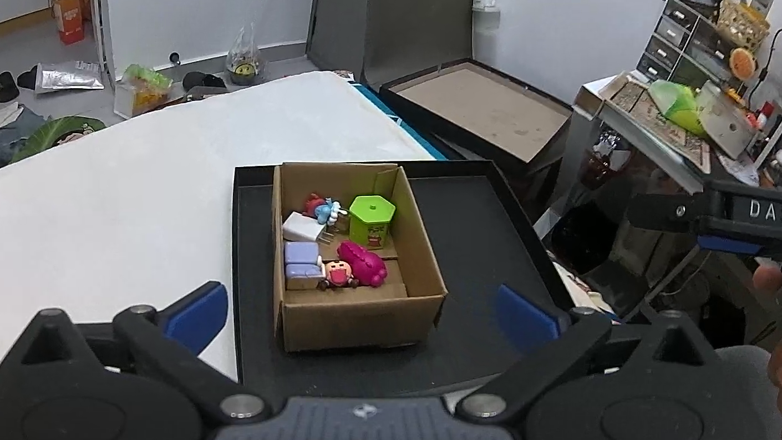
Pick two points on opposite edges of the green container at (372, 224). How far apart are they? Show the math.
True span ≈ 5.0 cm
Edges: (349, 214), (389, 226)
Span in pixels = √((389 - 349)² + (226 - 214)²) = 42 px
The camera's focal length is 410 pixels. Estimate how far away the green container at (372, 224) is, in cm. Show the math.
Depth = focal length × true span / span in pixels = 410 × 5.0 / 42 = 48.8 cm
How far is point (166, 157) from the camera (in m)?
0.59
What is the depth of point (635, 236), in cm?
75.6
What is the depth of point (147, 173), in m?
0.56
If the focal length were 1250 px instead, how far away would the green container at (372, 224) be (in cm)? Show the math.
Depth = focal length × true span / span in pixels = 1250 × 5.0 / 42 = 148.8 cm
